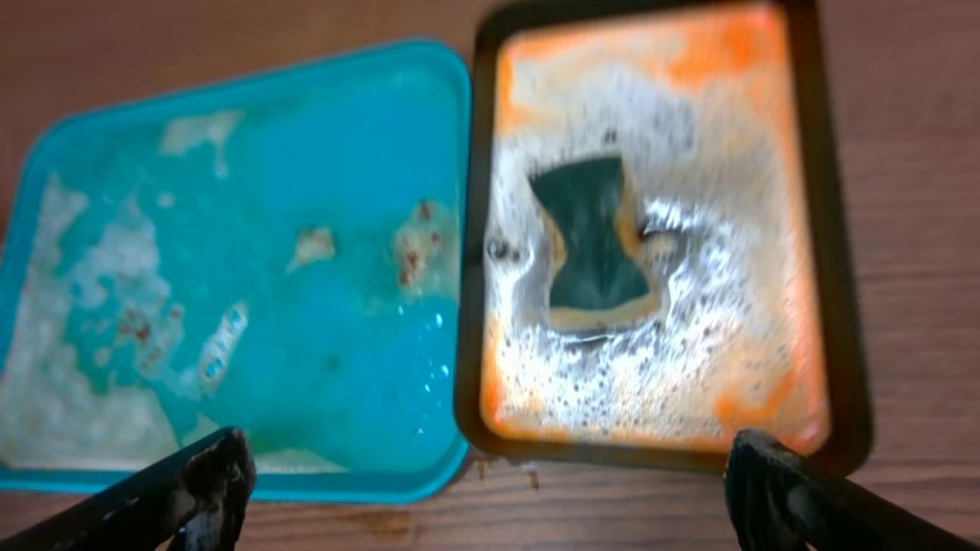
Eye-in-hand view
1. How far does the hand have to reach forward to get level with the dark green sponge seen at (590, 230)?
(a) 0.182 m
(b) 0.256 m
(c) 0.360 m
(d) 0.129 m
a
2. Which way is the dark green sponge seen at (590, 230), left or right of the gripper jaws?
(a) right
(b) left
a
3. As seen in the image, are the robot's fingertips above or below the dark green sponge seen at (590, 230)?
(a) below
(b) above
a
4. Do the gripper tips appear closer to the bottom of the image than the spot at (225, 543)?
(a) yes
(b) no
b
